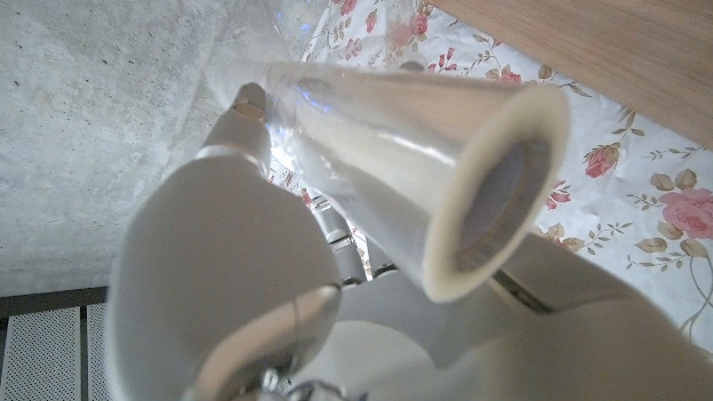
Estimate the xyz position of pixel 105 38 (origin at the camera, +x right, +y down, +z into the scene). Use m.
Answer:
(-0.664, -0.394, 0.665)

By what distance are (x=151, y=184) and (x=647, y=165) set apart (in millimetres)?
1316

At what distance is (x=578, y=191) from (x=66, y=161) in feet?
4.25

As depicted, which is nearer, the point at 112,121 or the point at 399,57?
the point at 399,57

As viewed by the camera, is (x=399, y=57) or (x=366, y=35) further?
(x=366, y=35)

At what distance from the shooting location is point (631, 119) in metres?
0.37

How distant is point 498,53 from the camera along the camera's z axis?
1.629 feet

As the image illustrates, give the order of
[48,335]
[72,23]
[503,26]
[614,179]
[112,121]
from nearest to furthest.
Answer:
[614,179], [503,26], [72,23], [112,121], [48,335]

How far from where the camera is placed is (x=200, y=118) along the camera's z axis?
90.3 centimetres

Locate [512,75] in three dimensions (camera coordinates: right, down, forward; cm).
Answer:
(28.1, -20.6, 47.4)

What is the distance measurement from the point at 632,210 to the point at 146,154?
1244mm

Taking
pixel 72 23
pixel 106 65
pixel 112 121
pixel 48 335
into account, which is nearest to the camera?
pixel 72 23

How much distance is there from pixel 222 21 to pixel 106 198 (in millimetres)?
709

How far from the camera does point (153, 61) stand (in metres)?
0.74

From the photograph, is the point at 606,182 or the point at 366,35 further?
the point at 366,35

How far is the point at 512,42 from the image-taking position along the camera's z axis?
1.496ft

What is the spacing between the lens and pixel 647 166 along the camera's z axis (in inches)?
13.99

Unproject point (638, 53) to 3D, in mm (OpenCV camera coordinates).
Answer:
(300, -144, 285)

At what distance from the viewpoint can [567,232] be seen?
0.39 metres

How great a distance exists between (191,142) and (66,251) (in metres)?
0.60

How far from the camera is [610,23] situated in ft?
0.92

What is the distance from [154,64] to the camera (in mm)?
750

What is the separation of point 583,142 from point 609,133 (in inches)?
1.14
